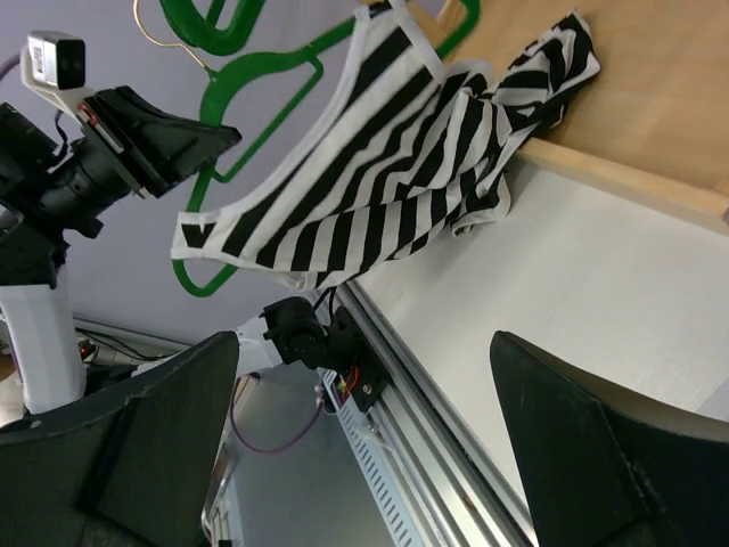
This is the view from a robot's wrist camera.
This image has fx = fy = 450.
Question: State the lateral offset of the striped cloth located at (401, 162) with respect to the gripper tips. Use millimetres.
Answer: right: 38

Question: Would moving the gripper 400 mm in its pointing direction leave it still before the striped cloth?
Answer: no

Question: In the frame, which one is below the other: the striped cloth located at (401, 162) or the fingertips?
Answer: the fingertips

